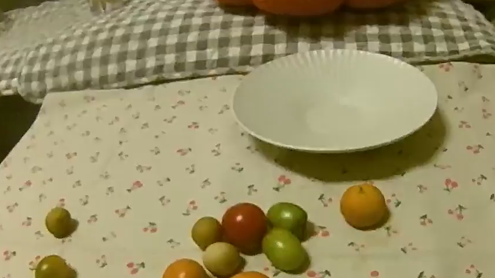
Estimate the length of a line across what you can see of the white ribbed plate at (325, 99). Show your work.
Real size ≈ 21.1 cm
Edges: (233, 100), (436, 100)
Size in the image = 436 - 233 = 203 px
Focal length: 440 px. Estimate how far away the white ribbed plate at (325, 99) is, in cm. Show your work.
Depth = focal length * real size / size in the image = 440 * 21.1 / 203 = 45.7 cm
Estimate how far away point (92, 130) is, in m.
0.516
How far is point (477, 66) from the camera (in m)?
0.505
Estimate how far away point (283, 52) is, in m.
0.551
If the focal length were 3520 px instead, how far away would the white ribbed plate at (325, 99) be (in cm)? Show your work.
Depth = focal length * real size / size in the image = 3520 * 21.1 / 203 = 365.9 cm
